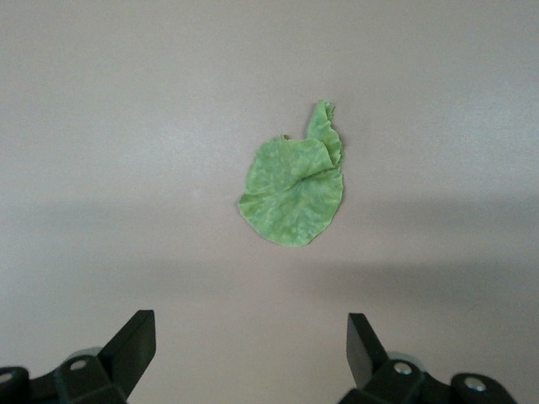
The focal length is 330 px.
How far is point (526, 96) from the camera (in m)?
0.31
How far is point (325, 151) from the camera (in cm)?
31.1
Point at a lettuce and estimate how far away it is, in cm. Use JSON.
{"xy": [292, 192], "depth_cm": 34.4}
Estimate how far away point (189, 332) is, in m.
0.38
